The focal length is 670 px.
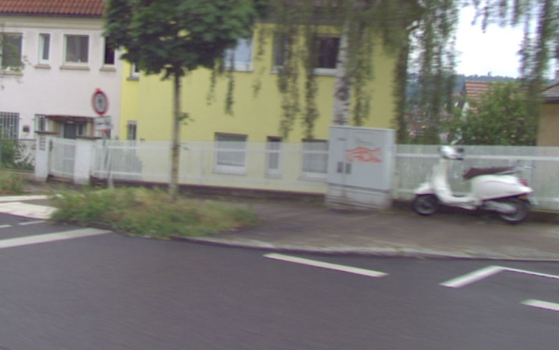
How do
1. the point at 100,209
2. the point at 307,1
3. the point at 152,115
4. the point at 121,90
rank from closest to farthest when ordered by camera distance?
the point at 100,209, the point at 307,1, the point at 152,115, the point at 121,90

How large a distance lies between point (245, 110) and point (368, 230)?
1027 cm

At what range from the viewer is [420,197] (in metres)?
11.7

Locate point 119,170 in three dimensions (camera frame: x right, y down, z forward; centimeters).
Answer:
(-391, -8, 1608)

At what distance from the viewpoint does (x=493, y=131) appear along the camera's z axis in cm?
2711

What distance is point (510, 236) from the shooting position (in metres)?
10.4

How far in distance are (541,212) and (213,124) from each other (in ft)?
35.4

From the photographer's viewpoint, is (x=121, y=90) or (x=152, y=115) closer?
(x=152, y=115)

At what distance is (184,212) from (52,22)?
54.1 ft

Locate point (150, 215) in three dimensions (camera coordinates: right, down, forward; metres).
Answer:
(-1.93, 0.59, 9.91)

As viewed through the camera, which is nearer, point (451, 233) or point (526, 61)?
point (451, 233)

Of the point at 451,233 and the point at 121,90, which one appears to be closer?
the point at 451,233

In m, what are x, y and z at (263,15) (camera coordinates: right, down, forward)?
(-0.27, -2.44, 10.56)

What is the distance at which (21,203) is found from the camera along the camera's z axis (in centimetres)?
1268

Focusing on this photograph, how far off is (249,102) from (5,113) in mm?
10397

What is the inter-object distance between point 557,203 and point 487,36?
573cm

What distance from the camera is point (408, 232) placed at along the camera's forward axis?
32.8ft

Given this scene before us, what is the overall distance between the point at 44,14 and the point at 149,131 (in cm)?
721

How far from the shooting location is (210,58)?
10147 mm

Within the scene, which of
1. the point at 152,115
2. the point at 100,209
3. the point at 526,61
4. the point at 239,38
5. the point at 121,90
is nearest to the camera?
the point at 239,38

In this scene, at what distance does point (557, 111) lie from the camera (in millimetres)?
23560

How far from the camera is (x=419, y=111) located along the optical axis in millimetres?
13372

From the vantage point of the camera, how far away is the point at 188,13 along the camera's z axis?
9347 mm
